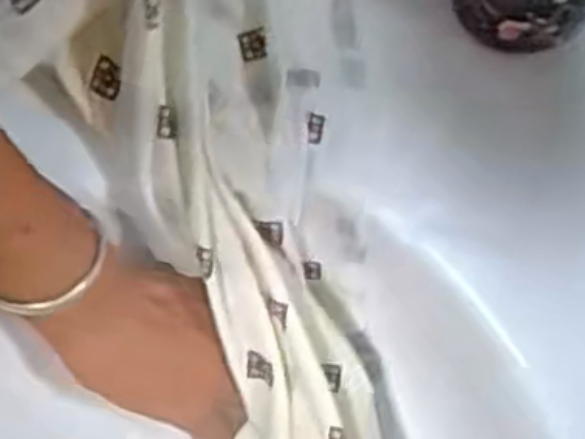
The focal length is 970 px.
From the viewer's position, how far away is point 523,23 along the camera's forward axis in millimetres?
452

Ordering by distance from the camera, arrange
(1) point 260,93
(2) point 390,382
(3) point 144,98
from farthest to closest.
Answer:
(2) point 390,382 → (1) point 260,93 → (3) point 144,98

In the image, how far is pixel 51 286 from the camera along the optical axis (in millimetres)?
403

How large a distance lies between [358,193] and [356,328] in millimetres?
93

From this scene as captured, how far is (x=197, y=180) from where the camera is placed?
16.68 inches

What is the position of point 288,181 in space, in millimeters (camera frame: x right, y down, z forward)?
(-2, -18, 469)

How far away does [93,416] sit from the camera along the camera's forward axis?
0.51 metres

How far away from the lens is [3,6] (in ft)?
1.36

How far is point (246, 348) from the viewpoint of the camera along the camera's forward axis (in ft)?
1.51

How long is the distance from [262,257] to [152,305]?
0.06 meters

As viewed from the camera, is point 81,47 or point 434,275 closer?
point 81,47

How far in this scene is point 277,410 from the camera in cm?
46.3

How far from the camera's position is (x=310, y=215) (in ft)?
1.61

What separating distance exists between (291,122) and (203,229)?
6.5 centimetres

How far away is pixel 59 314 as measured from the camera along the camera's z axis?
41.1 centimetres

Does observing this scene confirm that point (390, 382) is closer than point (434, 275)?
No

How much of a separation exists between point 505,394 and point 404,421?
3.12 inches

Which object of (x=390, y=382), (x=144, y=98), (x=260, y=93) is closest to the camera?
(x=144, y=98)

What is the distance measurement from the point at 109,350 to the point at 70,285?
0.04 m

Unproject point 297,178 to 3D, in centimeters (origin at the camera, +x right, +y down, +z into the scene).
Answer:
(0.2, -1.9, 46.8)

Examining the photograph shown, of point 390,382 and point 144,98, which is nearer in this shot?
point 144,98

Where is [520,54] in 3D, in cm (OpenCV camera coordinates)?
(10.5, -7.7, 48.1)

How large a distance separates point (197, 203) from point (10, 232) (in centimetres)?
8.5
